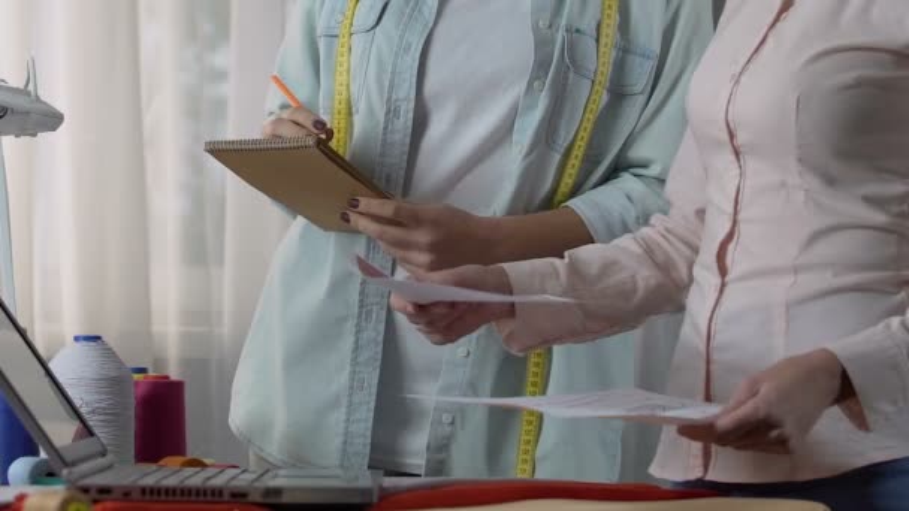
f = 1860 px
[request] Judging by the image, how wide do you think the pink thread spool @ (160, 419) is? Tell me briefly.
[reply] Maybe 0.06 meters.
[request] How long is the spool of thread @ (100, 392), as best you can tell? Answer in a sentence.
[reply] It comes to about 0.15 meters.
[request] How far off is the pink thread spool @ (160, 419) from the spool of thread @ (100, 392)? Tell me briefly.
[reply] Straight line: 0.20 meters.
